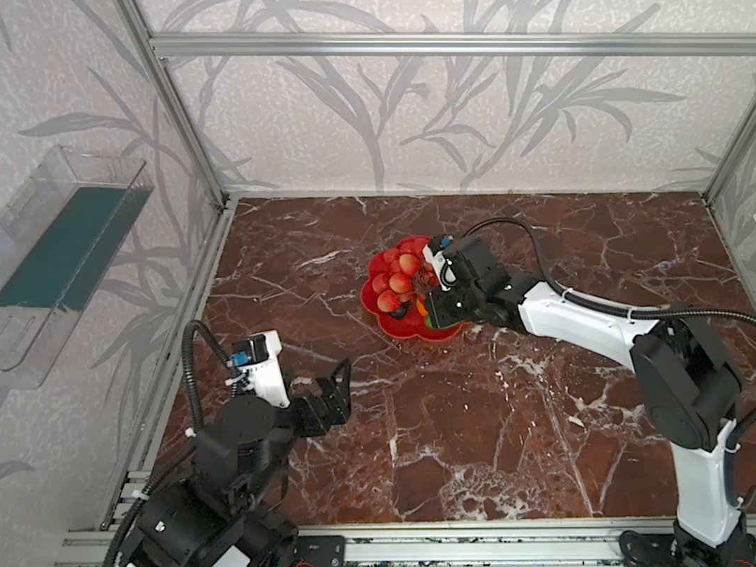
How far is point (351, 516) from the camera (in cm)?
80.2
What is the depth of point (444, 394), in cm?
92.6
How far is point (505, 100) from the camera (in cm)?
108.9
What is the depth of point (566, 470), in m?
0.844
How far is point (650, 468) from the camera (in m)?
0.850
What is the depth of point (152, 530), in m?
0.487
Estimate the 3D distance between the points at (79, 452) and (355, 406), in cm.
42.9
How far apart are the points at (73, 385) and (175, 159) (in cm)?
49.6
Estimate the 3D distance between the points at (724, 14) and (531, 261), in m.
0.587
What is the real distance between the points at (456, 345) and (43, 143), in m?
0.732
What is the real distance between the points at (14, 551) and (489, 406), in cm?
70.1
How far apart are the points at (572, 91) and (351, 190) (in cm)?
55.9
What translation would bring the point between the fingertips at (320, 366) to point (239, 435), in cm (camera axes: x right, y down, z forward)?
-2.5, 1.2, -22.2
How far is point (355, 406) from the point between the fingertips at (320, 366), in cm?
23.0
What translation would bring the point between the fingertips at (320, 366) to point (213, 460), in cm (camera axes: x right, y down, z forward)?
-4.9, 3.6, -22.3
